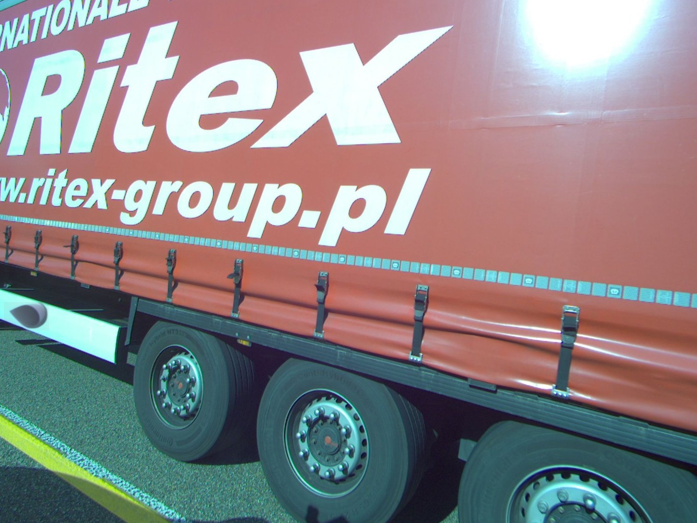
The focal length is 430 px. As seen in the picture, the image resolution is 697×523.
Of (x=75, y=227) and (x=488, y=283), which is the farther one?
(x=75, y=227)

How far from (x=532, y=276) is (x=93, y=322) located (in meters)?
8.03

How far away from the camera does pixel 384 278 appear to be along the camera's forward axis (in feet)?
8.69

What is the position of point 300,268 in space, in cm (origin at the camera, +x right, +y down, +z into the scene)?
(-33, 5, 297)

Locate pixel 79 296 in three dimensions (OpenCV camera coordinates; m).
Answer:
(-2.72, 0.34, 4.27)

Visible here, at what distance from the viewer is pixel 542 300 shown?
2243 mm

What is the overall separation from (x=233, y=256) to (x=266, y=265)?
26cm

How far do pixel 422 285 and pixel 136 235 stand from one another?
2227 millimetres

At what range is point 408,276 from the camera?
228cm

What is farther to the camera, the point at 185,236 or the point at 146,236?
the point at 146,236

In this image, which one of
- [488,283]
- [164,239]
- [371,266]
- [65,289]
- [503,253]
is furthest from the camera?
[65,289]

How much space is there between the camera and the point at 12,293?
17.8 ft

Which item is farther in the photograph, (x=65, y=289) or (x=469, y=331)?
(x=65, y=289)

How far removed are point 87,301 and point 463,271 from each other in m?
4.24

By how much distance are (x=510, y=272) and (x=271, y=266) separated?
163cm

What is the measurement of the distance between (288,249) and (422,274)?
834 millimetres

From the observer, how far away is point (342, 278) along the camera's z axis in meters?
2.86

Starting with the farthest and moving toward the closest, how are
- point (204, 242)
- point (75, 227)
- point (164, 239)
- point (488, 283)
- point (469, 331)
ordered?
point (75, 227) → point (164, 239) → point (204, 242) → point (469, 331) → point (488, 283)

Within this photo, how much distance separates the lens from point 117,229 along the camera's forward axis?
3.46 metres

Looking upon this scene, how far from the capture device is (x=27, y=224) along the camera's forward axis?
4.20m

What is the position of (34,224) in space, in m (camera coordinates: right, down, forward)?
(-3.04, -0.34, 4.09)

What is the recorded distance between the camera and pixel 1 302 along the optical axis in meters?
4.46

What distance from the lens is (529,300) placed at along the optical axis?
230cm
